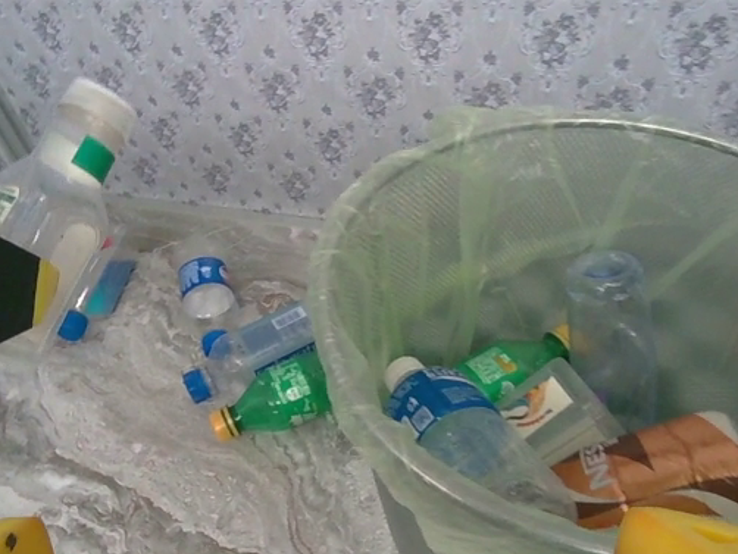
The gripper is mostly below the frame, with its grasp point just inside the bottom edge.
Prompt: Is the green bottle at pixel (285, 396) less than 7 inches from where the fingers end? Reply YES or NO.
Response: NO.

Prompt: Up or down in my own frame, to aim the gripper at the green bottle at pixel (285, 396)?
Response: Down.

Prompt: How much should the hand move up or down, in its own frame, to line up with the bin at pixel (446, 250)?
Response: Down 1.8 inches.

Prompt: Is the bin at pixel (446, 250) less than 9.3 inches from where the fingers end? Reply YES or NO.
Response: NO.

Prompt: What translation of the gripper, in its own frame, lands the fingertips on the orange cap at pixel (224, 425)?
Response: Left 3.7 inches, down 9.2 inches, forward 14.3 inches.

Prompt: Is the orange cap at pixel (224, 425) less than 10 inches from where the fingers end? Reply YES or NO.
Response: NO.

